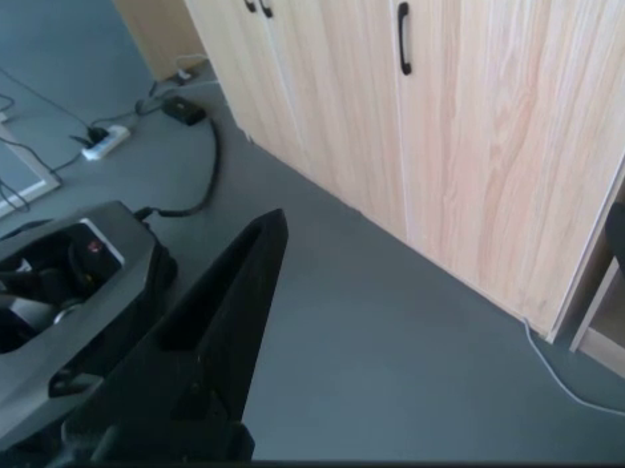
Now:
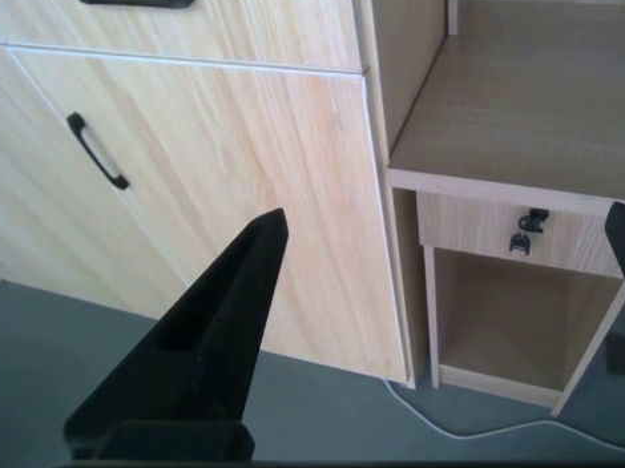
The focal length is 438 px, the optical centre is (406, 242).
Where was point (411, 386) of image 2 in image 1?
[550, 339]
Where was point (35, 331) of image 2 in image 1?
[264, 184]
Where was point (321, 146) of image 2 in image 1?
[605, 68]
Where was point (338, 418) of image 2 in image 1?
[475, 338]
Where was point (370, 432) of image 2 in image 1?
[499, 361]
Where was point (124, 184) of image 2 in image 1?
[408, 71]
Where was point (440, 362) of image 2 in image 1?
[591, 325]
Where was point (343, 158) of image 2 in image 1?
[620, 84]
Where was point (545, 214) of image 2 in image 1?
out of view
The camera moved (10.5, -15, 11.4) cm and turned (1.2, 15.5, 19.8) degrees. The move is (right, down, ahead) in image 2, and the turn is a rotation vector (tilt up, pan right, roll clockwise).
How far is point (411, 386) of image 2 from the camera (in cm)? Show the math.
Match in image 1: (550, 339)
Lens distortion: small
Corrected for the turn = (550, 339) rotated by (-1.2, -15.5, -19.8) degrees = (453, 311)
Parallax in y = 311 − 386 = -75 px
Pixels from centre = 311 − 242 = 69 px
Depth = (focal length × move down − pixels from centre × move ahead) ÷ parallax = (438 × (-15) − 69 × 11.4) ÷ (-75) = (-6570 − 786.6) ÷ (-75) = -7356.6 ÷ (-75) = 98.1 cm
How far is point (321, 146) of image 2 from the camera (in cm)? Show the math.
Match in image 1: (605, 68)
Lens distortion: small
Corrected for the turn = (605, 68) rotated by (-1.2, -15.5, -19.8) degrees = (414, 55)
Parallax in x = 414 − 321 = 93 px
Pixels from centre = 414 − 406 = 8 px
Depth = (focal length × move right − pixels from centre × move ahead) ÷ parallax = (438 × 10.5 − 8 × 11.4) ÷ 93 = (4599 − 91.2) ÷ 93 = 4507.8 ÷ 93 = 48.5 cm
